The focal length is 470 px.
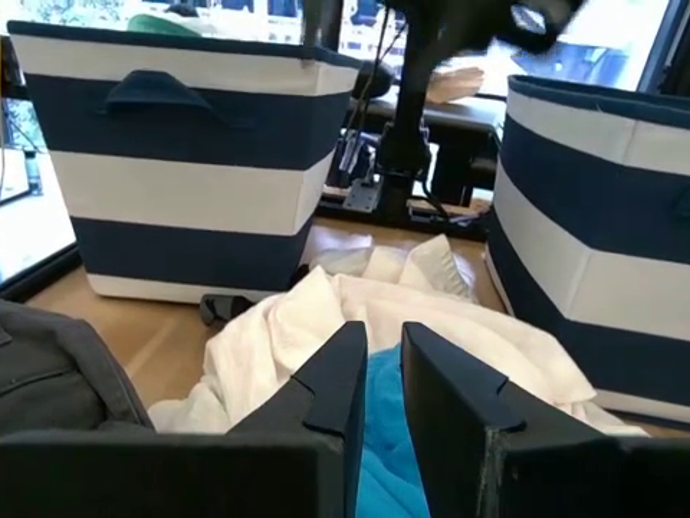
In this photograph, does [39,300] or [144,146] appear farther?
[39,300]

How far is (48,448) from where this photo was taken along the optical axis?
0.033 meters

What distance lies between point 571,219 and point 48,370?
1.220 ft

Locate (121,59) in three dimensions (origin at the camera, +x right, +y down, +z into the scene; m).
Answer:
(-0.162, -0.144, 0.331)

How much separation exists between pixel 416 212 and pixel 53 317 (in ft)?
2.106

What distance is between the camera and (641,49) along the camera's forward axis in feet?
10.562

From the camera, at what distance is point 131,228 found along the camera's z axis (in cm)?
42.0

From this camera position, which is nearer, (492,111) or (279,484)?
(279,484)

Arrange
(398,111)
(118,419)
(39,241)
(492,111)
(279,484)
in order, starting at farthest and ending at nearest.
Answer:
1. (39,241)
2. (492,111)
3. (398,111)
4. (118,419)
5. (279,484)

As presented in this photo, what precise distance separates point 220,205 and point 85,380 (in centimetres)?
20.2

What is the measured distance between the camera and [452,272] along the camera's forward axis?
1.521 feet

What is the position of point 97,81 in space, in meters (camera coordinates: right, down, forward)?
(-0.186, -0.133, 0.342)

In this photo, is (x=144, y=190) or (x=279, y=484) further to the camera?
(x=144, y=190)

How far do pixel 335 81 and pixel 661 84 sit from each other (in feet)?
1.784

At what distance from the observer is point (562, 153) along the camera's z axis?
385 millimetres

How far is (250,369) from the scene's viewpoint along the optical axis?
11.31 inches

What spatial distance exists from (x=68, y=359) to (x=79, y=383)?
0.56 inches

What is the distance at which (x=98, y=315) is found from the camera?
0.466m

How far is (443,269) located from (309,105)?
0.209 meters

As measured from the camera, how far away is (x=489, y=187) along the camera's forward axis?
3.541 ft

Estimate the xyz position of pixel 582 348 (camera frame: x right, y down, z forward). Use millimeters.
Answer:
(202, 77, 400)

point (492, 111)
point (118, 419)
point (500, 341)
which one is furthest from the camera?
point (492, 111)

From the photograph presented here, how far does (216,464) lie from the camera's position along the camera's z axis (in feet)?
0.111
